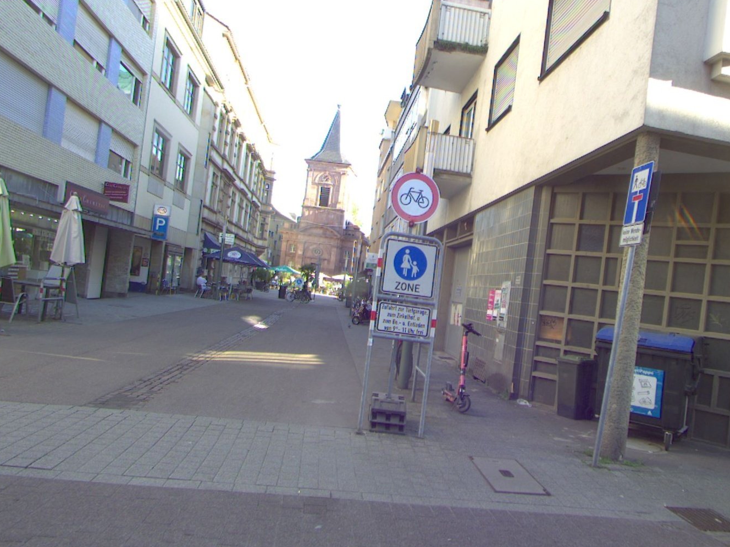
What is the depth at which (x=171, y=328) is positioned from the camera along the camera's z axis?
1485cm

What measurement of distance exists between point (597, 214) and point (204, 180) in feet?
91.5

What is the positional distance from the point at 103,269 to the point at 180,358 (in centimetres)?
1441

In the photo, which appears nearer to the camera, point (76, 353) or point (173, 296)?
point (76, 353)

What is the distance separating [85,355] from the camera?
9197 mm

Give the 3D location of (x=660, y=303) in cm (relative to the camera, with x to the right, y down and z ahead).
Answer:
(444, 44, 775)

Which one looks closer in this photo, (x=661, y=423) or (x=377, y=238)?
(x=661, y=423)

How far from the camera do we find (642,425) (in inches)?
269

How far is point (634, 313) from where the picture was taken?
228 inches

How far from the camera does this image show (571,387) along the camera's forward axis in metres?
7.99

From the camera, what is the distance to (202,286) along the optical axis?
30.2 meters

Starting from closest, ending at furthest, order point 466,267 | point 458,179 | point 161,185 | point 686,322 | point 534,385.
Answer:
point 686,322 < point 534,385 < point 458,179 < point 466,267 < point 161,185

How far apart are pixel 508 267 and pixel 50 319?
10.3 meters

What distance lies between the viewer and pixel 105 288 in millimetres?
22685

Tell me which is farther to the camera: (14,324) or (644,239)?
(14,324)

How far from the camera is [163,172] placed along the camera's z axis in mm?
26812

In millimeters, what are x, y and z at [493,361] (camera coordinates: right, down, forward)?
(2497, 1635, 10273)

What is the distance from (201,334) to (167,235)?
1265 cm

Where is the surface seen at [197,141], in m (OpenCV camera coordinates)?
(-9.32, -7.12, 31.83)

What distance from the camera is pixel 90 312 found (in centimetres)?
1570

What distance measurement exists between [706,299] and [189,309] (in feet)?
63.1

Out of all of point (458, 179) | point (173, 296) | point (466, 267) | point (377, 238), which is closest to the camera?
point (458, 179)

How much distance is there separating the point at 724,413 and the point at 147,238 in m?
23.5
